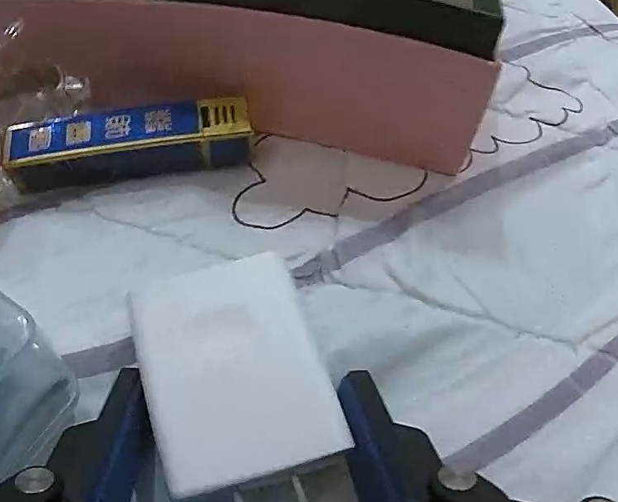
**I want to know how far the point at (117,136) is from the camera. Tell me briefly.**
I'd say 143 mm.

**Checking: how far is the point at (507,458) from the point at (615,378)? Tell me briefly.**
The distance is about 45 mm.

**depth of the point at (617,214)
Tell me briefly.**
165 mm, roughly.

